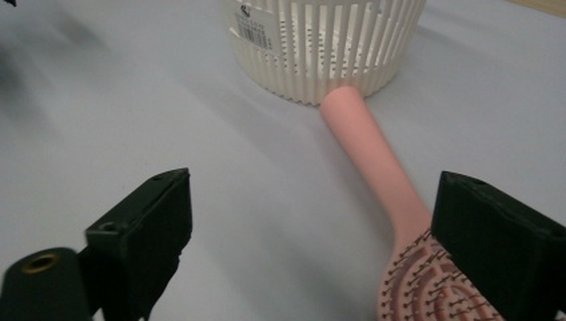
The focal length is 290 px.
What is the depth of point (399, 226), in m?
0.147
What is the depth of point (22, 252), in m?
0.179
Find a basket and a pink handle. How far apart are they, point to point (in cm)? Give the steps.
Basket: at (313, 46), depth ≈ 17.3 cm
Pink handle: at (346, 115), depth ≈ 18.2 cm
Offset across the image ≈ 4.6 cm
Depth offset = 18.2 - 17.3 = 0.9 cm
Distance = √(offset across the image² + depth offset²) = √(4.6² + 0.9²) = 4.7 cm
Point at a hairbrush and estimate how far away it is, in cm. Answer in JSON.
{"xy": [427, 290], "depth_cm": 13.3}
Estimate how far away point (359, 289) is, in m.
0.150
